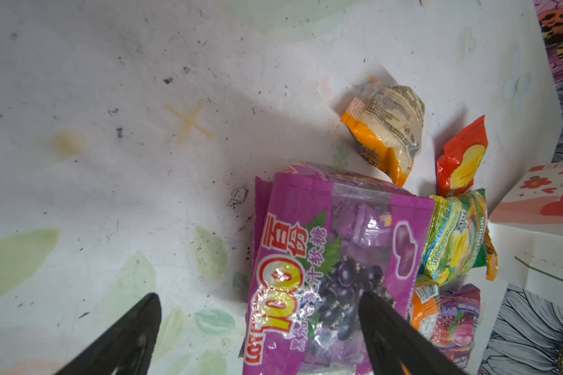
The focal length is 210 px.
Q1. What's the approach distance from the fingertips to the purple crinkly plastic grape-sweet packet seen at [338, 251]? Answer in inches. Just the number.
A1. 1.3

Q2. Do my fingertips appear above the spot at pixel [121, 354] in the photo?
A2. yes

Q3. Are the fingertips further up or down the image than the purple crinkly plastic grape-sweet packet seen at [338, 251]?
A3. down

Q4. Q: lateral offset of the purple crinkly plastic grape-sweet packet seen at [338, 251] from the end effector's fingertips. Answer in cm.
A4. right 4.5

